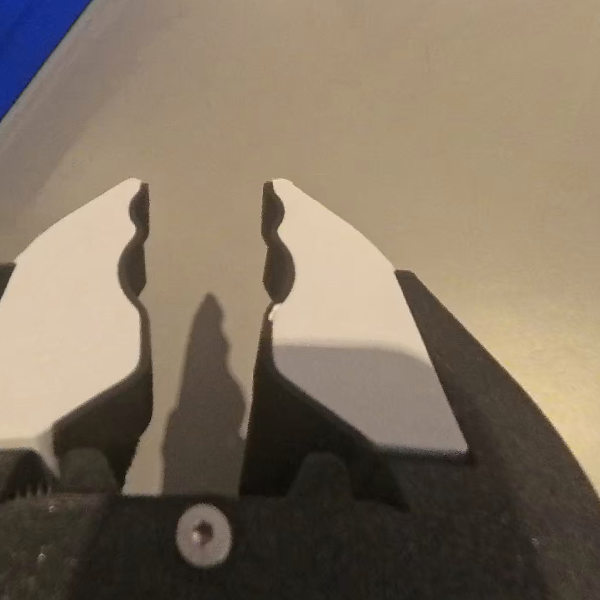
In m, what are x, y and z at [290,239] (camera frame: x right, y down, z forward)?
(-0.003, -0.014, 0.102)

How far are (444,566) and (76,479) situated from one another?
4.2 centimetres

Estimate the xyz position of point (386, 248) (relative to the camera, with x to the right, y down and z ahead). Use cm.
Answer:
(4.4, -3.1, 26.2)

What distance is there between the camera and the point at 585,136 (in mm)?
256

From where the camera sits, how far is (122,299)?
8.1 cm

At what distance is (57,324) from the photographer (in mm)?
74

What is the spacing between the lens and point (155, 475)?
26.0 cm

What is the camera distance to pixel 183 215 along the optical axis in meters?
0.293

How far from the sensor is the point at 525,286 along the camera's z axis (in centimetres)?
24.7

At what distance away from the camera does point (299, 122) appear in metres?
0.291

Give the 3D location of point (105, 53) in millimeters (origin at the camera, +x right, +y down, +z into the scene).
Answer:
(-169, -215, 345)

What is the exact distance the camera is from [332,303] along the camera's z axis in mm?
89

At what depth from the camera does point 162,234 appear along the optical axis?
0.292m
